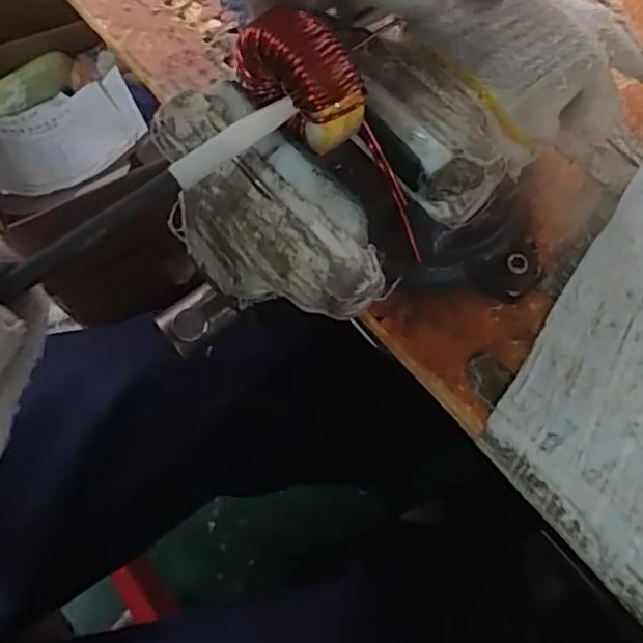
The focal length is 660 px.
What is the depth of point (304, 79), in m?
0.217
